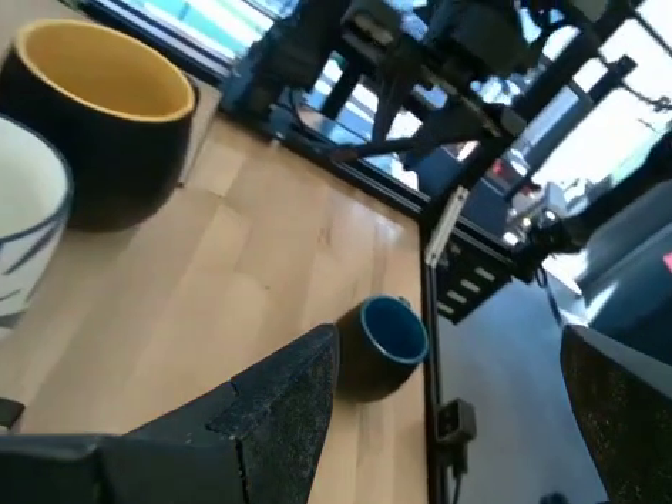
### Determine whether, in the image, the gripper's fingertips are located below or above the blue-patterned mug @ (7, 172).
below

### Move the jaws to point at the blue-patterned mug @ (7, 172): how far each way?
left 18.2 centimetres, then up 2.4 centimetres

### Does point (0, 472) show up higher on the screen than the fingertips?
no

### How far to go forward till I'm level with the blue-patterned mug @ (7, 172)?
10.0 centimetres

